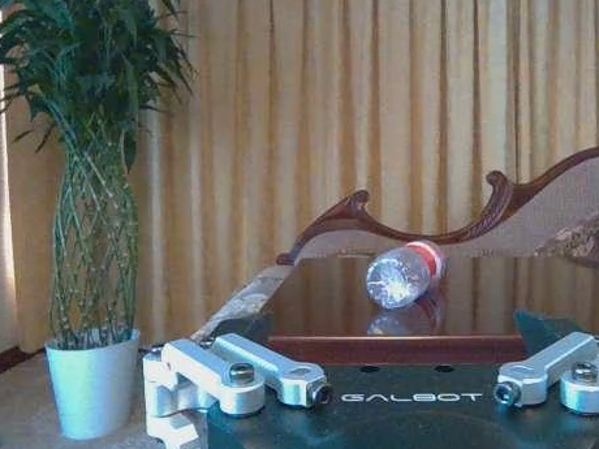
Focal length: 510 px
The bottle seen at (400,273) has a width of 6.1 centimeters.
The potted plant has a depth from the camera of 180.7 centimeters.
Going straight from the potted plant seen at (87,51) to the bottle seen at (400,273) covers 172.4 centimeters.
